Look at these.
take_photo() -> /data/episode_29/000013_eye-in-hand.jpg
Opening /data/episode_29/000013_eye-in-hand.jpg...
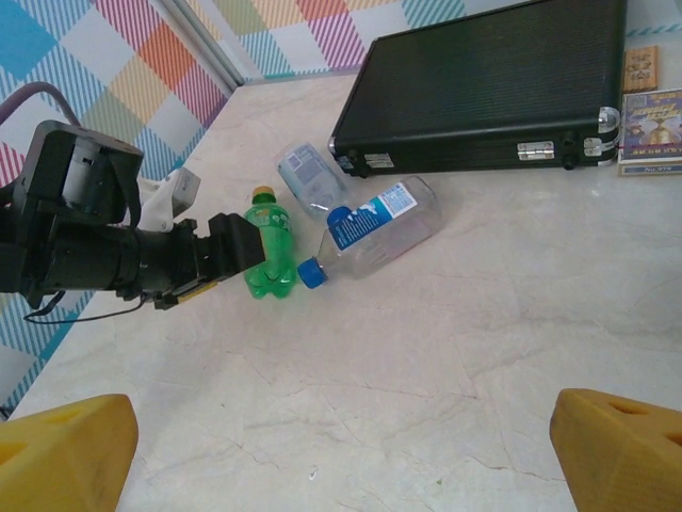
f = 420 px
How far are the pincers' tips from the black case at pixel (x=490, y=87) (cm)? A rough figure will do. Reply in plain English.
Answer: Measured from the fingertips, the black case at pixel (x=490, y=87) is 43 centimeters away.
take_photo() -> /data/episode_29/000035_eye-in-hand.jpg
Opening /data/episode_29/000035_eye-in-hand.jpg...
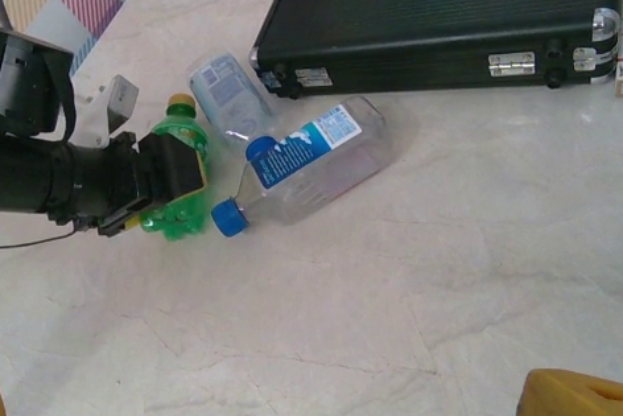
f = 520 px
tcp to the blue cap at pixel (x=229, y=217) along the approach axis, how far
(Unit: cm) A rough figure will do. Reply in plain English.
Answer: The fingertips would draw level with the blue cap at pixel (x=229, y=217) after a forward move of 32 centimeters.
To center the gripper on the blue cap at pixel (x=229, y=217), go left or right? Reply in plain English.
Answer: With respect to the fingers, the blue cap at pixel (x=229, y=217) is located on the left.
